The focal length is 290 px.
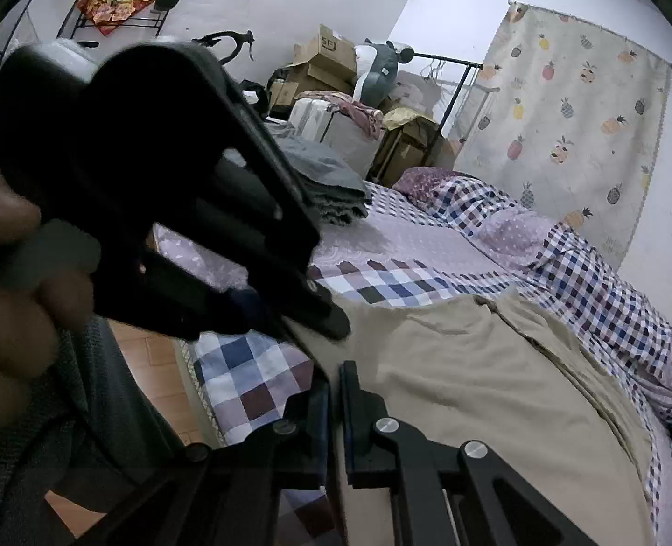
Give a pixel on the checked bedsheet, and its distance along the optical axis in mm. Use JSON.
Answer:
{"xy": [245, 377], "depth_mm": 212}

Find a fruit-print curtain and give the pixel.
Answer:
(572, 126)

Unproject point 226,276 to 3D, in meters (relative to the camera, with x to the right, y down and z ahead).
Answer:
(-0.115, 0.002, 0.286)

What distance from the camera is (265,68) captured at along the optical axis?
4.840 ft

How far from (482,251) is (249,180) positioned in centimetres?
91.3

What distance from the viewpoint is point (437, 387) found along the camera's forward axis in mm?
202

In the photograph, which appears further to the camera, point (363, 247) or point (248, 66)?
point (248, 66)

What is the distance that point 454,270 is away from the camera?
1.810ft

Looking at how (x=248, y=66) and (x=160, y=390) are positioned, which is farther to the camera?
(x=248, y=66)

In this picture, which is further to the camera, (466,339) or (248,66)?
(248,66)

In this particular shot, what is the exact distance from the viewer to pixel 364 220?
0.52 m

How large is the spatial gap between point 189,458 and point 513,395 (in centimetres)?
26.5

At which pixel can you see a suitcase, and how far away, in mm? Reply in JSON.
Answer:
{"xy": [333, 126], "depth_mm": 1173}

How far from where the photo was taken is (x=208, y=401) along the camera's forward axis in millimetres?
196

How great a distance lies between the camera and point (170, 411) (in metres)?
0.52

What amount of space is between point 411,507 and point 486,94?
1898 millimetres

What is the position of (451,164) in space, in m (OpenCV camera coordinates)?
(0.669, -0.643, 1.507)

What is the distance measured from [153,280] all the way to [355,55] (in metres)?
1.91

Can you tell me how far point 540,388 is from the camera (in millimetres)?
242

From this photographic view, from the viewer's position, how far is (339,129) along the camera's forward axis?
119.3 cm
